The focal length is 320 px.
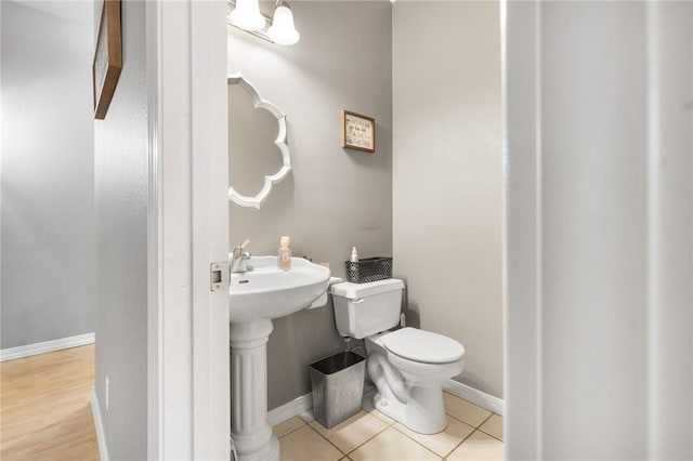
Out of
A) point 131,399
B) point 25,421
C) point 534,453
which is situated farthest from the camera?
point 25,421

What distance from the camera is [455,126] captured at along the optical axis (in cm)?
192

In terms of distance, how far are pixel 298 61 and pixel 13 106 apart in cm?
227

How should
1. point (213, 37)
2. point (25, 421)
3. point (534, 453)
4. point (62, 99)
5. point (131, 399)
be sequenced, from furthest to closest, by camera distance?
point (62, 99)
point (25, 421)
point (131, 399)
point (213, 37)
point (534, 453)

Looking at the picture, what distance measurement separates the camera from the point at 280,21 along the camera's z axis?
5.12 feet

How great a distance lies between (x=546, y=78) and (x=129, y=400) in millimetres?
1119

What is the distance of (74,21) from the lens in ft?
8.56

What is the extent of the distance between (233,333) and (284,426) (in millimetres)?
704

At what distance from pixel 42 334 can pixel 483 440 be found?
317cm

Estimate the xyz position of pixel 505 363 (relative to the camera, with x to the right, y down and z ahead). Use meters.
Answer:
(0.11, 0.09, 0.22)

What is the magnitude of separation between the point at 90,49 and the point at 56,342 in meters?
2.42

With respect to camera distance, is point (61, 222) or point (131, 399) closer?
point (131, 399)

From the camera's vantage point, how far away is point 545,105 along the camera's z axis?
0.67ft

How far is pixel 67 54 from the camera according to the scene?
259 centimetres

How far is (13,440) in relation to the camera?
1.53 metres

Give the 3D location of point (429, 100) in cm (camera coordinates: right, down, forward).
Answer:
(52, -83, 205)

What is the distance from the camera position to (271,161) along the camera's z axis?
1.68 m

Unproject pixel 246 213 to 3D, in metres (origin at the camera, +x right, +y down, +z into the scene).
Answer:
(-0.49, -0.08, 1.58)

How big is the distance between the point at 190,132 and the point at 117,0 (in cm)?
64

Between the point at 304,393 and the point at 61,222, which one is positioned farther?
the point at 61,222

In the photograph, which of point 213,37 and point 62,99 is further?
point 62,99

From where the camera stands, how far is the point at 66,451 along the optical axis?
146 cm

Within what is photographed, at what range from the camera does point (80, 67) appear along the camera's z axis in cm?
264
